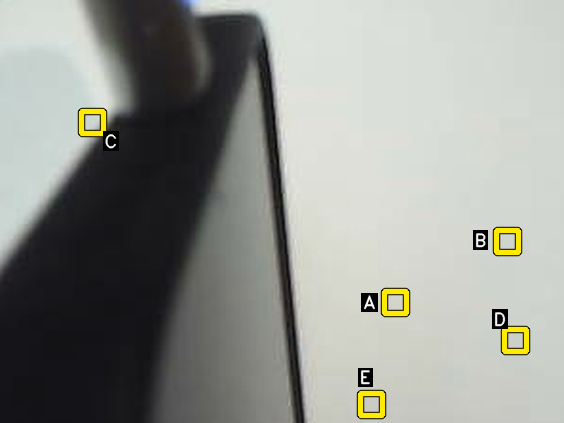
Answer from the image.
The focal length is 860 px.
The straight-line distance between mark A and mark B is 5 cm.
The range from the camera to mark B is 25 cm.
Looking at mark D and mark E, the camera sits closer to mark E.
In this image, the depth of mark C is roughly 20 cm.
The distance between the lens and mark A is 22 cm.
